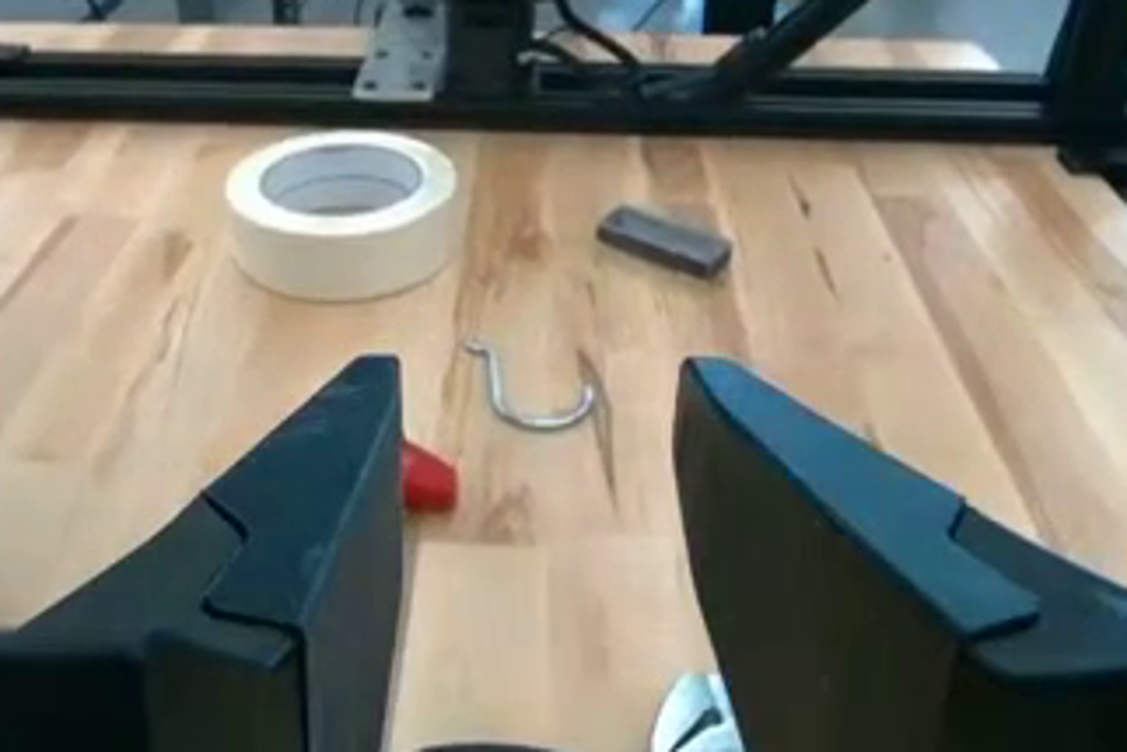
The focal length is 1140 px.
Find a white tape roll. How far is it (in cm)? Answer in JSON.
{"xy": [348, 194], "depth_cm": 59.9}
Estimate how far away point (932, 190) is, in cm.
64.1
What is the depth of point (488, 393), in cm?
48.2
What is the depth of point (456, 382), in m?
0.489
